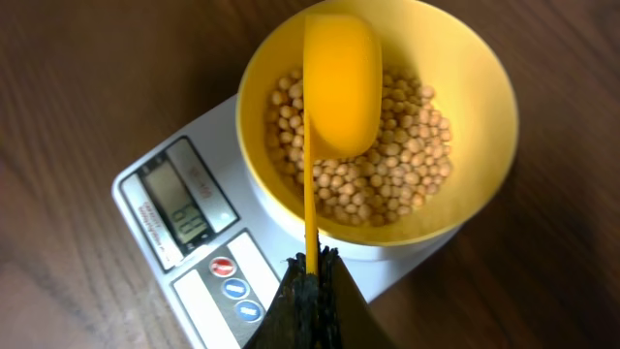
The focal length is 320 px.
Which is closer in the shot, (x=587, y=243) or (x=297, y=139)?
(x=297, y=139)

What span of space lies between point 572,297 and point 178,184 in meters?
0.247

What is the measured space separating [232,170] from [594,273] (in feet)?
0.753

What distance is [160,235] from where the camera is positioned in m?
0.188

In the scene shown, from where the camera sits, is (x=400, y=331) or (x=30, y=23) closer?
(x=400, y=331)

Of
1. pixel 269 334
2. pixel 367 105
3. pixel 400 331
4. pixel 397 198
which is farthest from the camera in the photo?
pixel 400 331

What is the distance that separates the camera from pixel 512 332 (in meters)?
0.182

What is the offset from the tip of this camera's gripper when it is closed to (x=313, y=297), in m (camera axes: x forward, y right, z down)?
(-0.019, 0.002, -0.005)

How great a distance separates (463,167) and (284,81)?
0.098 metres

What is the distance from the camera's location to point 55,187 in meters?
0.216

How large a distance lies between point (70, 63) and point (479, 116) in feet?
0.953

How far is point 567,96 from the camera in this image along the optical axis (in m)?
0.224

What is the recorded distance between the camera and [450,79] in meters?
0.156

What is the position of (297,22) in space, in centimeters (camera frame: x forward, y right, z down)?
(14.9, -0.4, -7.1)

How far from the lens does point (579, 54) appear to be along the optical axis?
0.765ft

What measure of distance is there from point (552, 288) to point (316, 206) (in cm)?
15.6

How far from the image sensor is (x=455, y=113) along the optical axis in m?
0.159

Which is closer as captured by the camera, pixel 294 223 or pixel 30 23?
pixel 294 223

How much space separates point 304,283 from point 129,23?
0.270m

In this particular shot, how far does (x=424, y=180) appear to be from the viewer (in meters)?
0.162

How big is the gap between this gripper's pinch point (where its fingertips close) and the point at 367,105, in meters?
0.072

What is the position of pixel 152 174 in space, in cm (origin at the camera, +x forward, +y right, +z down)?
(19.7, -9.7, 0.1)

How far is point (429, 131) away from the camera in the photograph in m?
0.167

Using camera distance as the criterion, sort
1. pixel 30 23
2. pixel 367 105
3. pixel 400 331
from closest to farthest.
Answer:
pixel 367 105, pixel 400 331, pixel 30 23

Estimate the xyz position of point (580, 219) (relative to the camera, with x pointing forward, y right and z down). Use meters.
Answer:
(0.199, 0.175, 0.030)

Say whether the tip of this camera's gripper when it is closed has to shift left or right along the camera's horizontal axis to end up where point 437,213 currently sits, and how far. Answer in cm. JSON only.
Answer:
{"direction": "right", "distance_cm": 5.9}

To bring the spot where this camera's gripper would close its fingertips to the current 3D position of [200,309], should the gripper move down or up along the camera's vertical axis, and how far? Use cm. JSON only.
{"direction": "down", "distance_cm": 4.2}
